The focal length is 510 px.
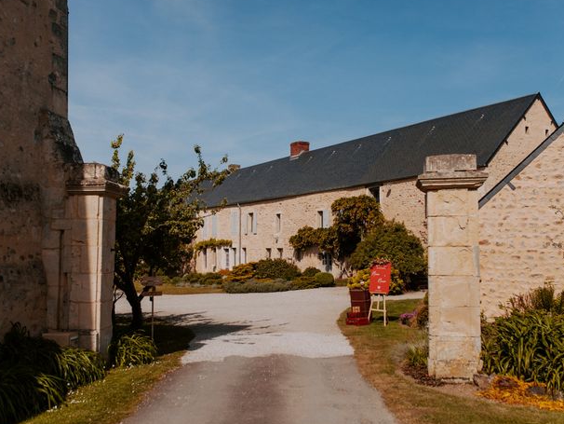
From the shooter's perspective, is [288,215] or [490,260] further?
[288,215]

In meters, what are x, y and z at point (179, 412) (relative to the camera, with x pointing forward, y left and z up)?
(6.00, 1.21, -2.35)

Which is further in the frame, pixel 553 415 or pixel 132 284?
pixel 132 284

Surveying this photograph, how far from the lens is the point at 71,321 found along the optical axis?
7.68 metres

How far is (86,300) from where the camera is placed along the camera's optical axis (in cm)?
769

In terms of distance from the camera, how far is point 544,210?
404 inches

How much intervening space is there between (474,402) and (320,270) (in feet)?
70.2

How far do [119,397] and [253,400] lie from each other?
1.70 m

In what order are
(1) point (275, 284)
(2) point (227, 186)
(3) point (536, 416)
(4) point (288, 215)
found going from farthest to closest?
(2) point (227, 186) > (4) point (288, 215) > (1) point (275, 284) > (3) point (536, 416)

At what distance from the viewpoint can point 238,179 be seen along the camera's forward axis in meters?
38.3

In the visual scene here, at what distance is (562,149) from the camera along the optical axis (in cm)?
1032

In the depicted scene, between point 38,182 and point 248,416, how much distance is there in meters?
4.72

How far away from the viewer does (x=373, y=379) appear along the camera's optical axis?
7413 millimetres

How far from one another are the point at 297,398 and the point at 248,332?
5785 millimetres

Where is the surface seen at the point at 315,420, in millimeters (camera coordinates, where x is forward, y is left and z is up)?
(5672, -368, -2318)

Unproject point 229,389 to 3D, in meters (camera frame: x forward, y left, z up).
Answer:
(6.97, 0.72, -2.42)

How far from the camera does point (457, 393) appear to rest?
6.62 metres

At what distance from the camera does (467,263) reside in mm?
7128

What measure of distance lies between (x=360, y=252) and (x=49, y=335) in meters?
17.0

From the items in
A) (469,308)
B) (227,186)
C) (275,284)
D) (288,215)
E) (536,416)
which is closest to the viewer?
(536,416)

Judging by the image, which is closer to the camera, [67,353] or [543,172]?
[67,353]

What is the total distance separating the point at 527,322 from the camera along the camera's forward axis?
6976mm

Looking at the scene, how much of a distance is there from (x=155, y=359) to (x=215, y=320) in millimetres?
5877
